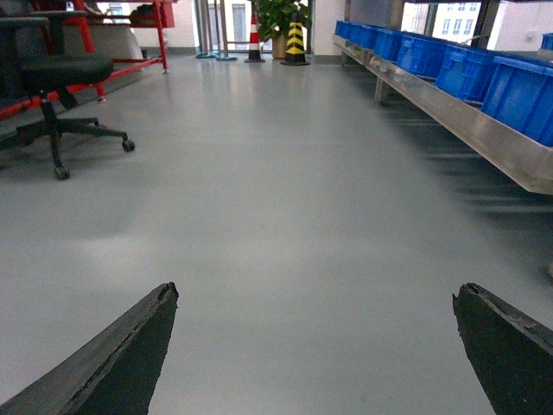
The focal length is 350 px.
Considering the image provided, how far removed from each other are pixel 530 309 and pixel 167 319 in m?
1.013

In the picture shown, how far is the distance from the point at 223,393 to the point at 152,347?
66.5cm

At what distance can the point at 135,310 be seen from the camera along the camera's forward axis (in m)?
0.086

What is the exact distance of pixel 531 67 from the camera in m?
0.856

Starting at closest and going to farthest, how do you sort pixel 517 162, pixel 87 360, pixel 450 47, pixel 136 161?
pixel 87 360 → pixel 517 162 → pixel 450 47 → pixel 136 161

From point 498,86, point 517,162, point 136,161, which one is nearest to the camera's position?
point 517,162

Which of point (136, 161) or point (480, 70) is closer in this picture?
point (480, 70)

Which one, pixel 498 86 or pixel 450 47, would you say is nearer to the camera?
pixel 498 86

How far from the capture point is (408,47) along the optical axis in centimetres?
165.3

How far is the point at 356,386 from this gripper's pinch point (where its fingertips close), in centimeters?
67.0

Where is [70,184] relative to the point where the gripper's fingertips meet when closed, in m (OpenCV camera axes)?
(-0.903, -0.155, 1.343)

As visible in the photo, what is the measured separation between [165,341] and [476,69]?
4.519 feet

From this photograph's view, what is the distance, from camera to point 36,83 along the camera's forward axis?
54.15 inches

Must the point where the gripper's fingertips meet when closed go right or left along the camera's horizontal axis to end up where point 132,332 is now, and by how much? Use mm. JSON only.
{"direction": "left", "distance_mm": 44}

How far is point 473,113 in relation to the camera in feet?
3.439

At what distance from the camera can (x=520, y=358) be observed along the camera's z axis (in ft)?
0.246

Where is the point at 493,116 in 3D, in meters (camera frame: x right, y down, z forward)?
(0.613, -0.292, 1.010)

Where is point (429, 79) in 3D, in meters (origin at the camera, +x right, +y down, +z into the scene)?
(0.642, -0.603, 1.521)

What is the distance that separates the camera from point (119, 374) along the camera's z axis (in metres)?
0.075

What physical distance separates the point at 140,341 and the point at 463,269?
105.9 centimetres

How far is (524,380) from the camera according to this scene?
74 mm

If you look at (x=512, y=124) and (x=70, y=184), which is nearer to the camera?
(x=512, y=124)

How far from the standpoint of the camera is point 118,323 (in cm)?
8.2

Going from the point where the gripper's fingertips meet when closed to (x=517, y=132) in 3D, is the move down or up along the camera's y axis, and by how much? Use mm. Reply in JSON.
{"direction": "up", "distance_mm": 231}

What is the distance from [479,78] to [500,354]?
1.339 metres

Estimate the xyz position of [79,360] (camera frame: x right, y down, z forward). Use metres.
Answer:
(-0.042, 0.030, 0.071)

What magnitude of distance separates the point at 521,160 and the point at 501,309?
3.065 ft
